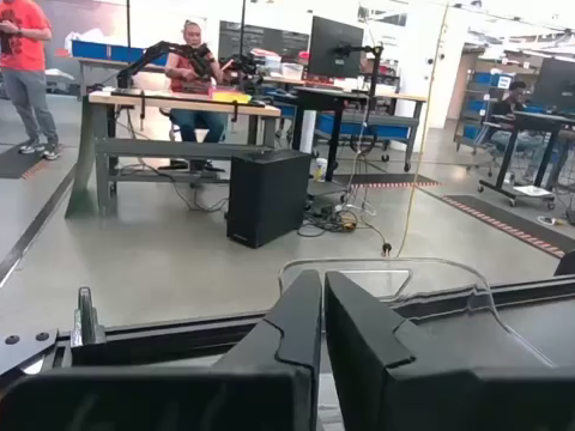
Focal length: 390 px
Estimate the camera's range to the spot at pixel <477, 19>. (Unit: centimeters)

503

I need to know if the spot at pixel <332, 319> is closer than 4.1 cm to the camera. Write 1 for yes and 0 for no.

0

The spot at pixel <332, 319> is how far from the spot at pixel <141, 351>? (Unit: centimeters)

28

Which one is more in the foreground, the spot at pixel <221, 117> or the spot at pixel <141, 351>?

spot at pixel <141, 351>

